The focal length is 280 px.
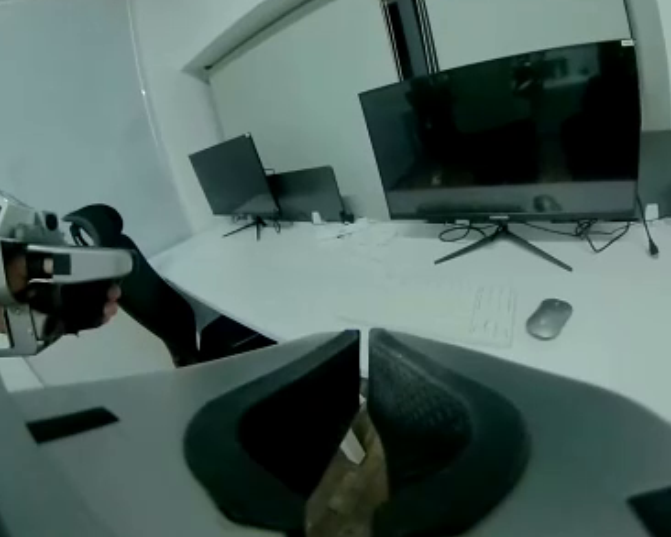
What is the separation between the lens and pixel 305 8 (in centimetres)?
85.5

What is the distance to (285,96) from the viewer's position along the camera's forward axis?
3.813 ft

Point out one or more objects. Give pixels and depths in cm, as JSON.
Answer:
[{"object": "mouse", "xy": [549, 319], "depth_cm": 40.6}]

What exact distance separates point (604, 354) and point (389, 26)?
113.0 centimetres

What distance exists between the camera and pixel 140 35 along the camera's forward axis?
108.8cm

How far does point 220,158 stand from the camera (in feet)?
3.725

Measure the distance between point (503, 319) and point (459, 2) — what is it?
98.6 centimetres

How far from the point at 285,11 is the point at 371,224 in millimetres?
1044

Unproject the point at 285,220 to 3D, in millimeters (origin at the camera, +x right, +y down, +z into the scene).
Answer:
(-247, -225, 1330)

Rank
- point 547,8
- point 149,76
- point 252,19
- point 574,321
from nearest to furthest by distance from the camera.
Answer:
point 574,321, point 547,8, point 252,19, point 149,76

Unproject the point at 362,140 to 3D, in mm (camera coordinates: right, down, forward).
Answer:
(105, -530, 1063)

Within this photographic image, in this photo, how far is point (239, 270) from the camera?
3.235 ft

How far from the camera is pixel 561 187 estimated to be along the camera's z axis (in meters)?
0.446

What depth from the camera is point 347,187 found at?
123.8cm

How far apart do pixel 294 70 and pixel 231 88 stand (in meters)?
0.518

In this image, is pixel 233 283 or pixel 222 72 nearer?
pixel 233 283

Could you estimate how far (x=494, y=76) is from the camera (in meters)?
0.391

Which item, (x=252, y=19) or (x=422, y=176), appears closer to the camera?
(x=422, y=176)
